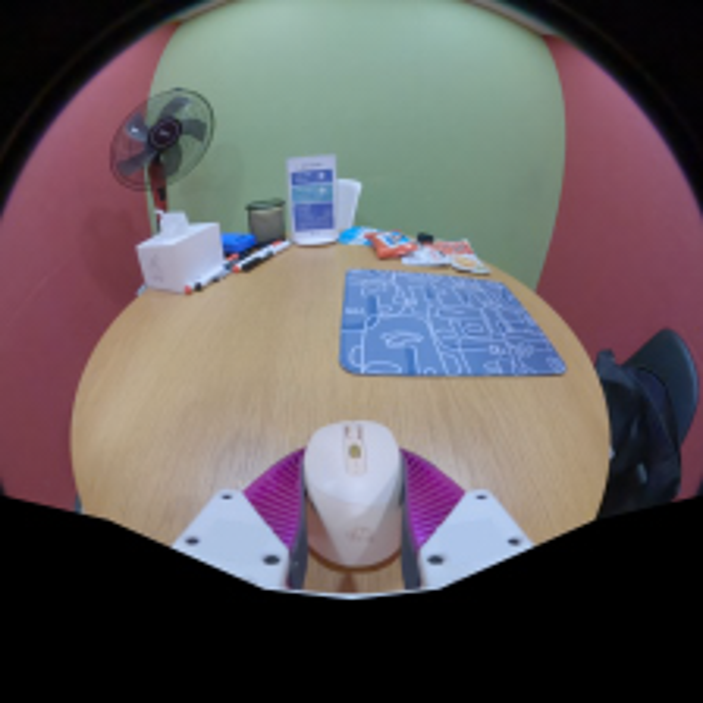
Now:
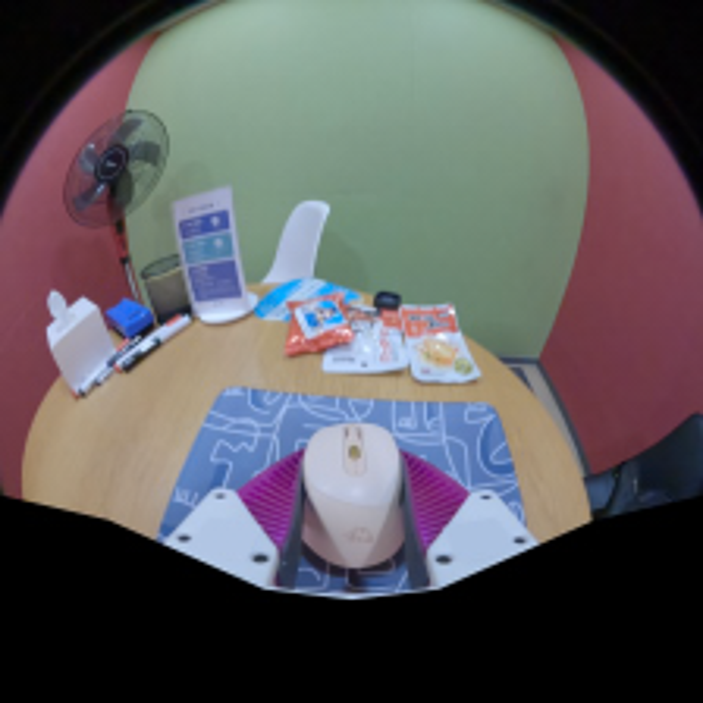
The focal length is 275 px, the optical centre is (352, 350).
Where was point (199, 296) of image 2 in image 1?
[299, 227]
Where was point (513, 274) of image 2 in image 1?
[499, 243]
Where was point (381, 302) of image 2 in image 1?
[421, 238]
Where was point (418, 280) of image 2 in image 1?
hidden
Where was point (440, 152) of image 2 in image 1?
[439, 143]
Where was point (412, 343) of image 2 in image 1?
[448, 256]
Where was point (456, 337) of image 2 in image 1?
[472, 256]
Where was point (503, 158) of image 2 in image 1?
[490, 149]
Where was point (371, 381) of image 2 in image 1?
[433, 269]
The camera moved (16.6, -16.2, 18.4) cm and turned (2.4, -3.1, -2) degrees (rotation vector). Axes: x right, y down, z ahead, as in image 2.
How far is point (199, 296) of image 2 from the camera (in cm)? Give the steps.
In image 1: (299, 227)
Lens distortion: too large to triangulate
Estimated depth ~ 37.8 cm
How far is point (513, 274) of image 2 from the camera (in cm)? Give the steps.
In image 1: (499, 243)
Lens distortion: too large to triangulate
Estimated depth ~ 112.0 cm
